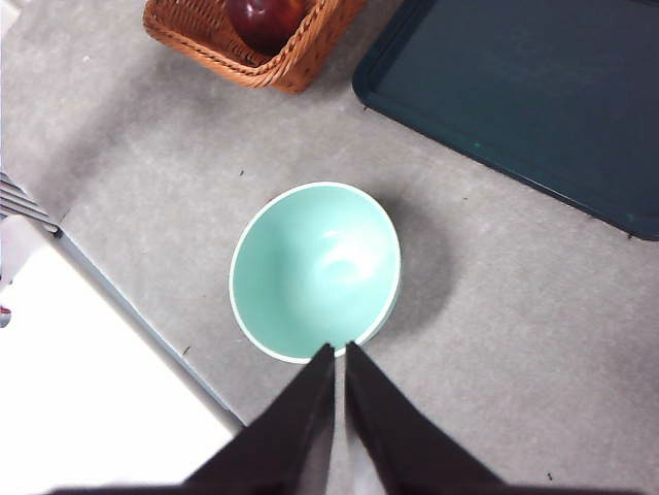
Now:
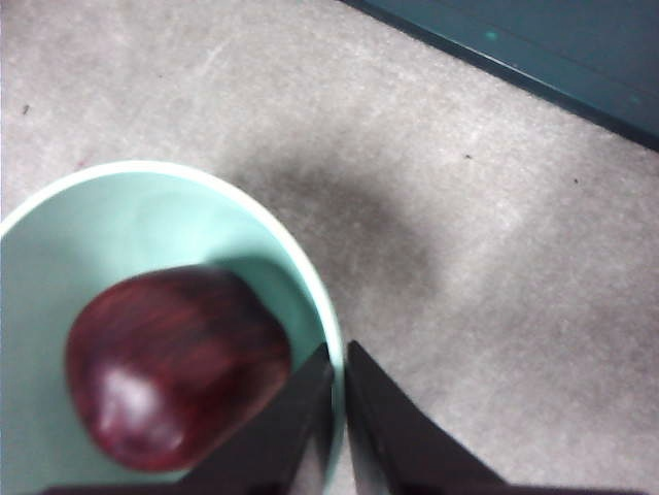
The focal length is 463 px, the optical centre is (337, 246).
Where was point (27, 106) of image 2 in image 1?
[242, 171]
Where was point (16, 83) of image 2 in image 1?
[238, 159]
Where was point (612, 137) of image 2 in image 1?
[533, 191]
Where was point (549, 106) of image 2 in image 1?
[504, 177]
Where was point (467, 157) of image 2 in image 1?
[465, 198]
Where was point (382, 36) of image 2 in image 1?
[427, 144]
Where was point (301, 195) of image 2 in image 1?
hidden
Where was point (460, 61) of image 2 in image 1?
[465, 155]
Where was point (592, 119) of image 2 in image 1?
[523, 182]
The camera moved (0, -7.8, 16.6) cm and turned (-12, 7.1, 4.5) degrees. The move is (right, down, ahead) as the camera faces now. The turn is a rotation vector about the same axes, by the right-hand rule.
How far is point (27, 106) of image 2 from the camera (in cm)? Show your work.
Same point in image 1: (242, 171)
Lens distortion: small
With the camera's turn undone = (242, 171) rotated by (12, -7.1, -4.5) degrees = (162, 73)
Parallax in x = 162 - 27 = 135 px
Pixels from centre = 162 - 337 = -175 px
Depth = (focal length · move right - pixels from centre · move ahead) / parallax = (463 · 0 - (-175) · 16.6) / 135 = (0 - (-2905)) / 135 = 2905 / 135 = 21.5 cm
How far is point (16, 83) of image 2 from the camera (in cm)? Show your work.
Same point in image 1: (238, 159)
Lens distortion: small
With the camera's turn undone = (238, 159) rotated by (12, -7.1, -4.5) degrees = (156, 59)
Parallax in x = 156 - 16 = 140 px
Pixels from centre = 156 - 337 = -181 px
Depth = (focal length · move right - pixels from centre · move ahead) / parallax = (463 · 0 - (-181) · 16.6) / 140 = (0 - (-3004.6)) / 140 = 3004.6 / 140 = 21.5 cm
